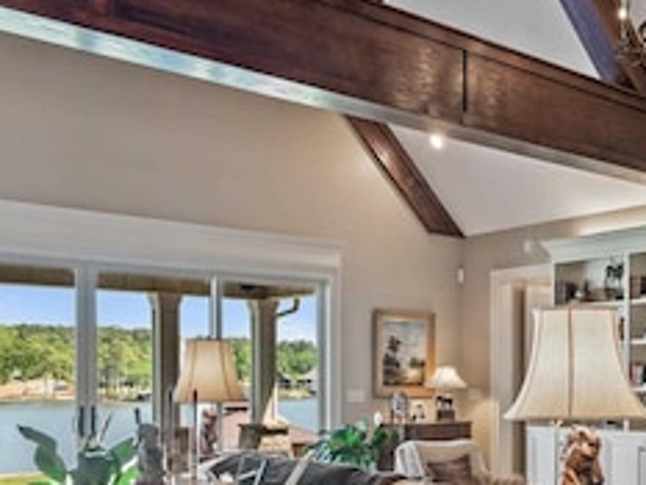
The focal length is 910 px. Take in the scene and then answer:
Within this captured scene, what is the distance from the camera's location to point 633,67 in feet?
21.6

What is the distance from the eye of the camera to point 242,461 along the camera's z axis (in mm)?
4325

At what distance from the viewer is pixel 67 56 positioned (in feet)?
27.1

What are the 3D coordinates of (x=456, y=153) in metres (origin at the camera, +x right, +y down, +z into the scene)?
(1.34, -0.87, 9.15)

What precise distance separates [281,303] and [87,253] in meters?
1.98

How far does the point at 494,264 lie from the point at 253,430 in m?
3.84

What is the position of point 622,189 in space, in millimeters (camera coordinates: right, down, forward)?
(2738, -507, 8154)

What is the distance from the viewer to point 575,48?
22.3 feet

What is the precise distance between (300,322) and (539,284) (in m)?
2.69

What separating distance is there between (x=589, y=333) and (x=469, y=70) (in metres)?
3.13

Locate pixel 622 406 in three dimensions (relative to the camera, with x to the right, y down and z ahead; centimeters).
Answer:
(92, 50, 267)

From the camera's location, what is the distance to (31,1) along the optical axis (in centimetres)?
423

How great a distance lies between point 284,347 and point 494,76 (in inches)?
176

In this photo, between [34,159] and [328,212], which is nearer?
[34,159]

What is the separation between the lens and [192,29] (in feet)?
14.9

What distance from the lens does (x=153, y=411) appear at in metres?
8.31

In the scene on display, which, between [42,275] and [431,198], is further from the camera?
[431,198]

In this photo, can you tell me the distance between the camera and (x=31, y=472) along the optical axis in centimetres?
796

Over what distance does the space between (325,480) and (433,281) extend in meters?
6.79

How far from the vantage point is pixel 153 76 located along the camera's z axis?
28.5ft
